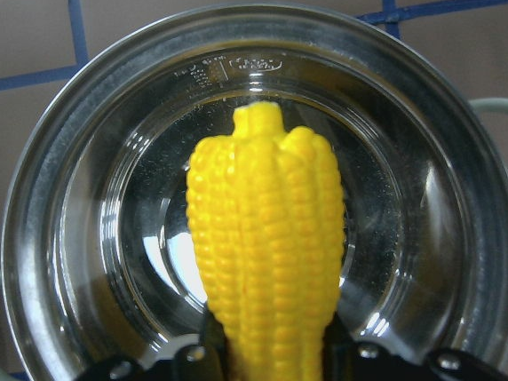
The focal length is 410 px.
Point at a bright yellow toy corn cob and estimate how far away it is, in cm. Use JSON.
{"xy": [265, 194], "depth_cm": 11.1}
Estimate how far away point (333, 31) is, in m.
0.189
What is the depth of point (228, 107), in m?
0.244
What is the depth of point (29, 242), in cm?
19.6
